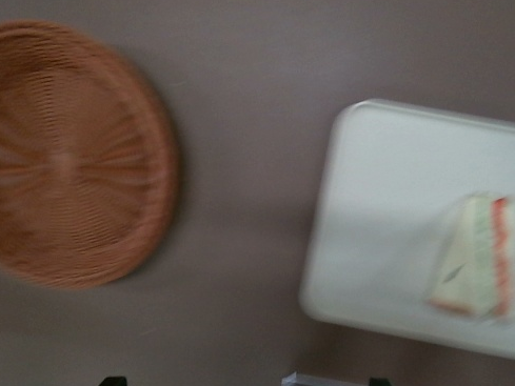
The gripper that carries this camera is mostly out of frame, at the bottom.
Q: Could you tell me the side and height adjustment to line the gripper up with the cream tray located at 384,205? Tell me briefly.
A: Shift it 134 mm right and 54 mm up.
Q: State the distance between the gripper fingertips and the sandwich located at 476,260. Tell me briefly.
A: Around 406 mm to the sandwich located at 476,260.
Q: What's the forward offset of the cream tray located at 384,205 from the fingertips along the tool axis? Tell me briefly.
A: Looks like 327 mm.
